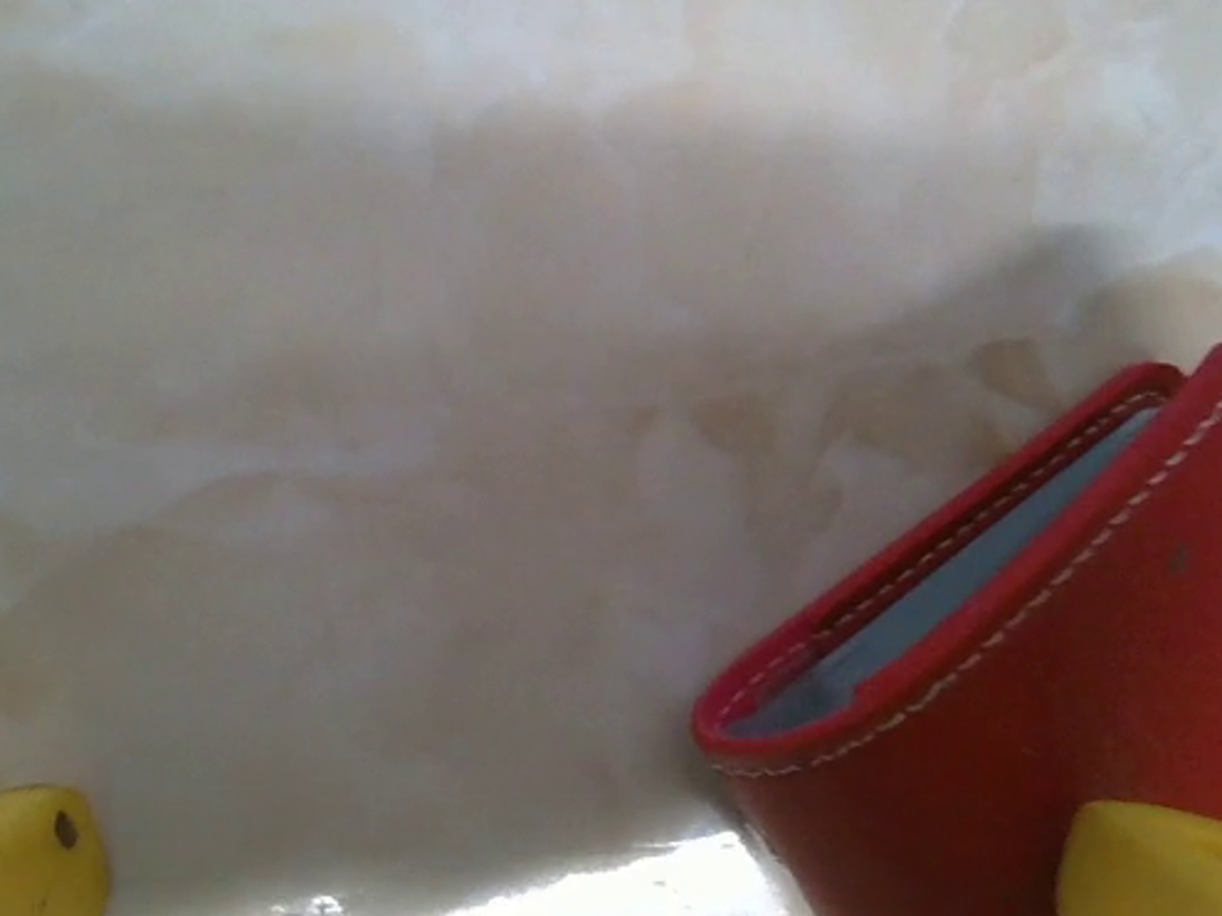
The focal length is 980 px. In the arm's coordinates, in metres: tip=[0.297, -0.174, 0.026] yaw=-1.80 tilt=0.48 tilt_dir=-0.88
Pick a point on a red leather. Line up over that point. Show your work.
Red leather: pixel (1171, 653)
Where the gripper would land: (542, 793)
Gap right in the picture ≈ 0.056 m
Gap up in the picture ≈ 0.018 m
Picture right, in the arm's axes = (cos(yaw), sin(yaw)) = (cos(-1.80), sin(-1.80)) = (-0.227, -0.974)
Picture up, in the arm's axes = (-sin(yaw), cos(yaw)) = (0.974, -0.227)
Move = gap right × picture right + gap up × picture up = 0.056 × (-0.227, -0.974) + 0.018 × (0.974, -0.227) = (0.005, -0.059) m
Goal = tip + move = (0.297, -0.174) + (0.005, -0.059) = (0.302, -0.233) m
Distance to move = √(0.005² + (-0.059)²) = 0.059 m
Lined up to begin with (within 0.02 m)? 0.059 ≥ 0.02, so no
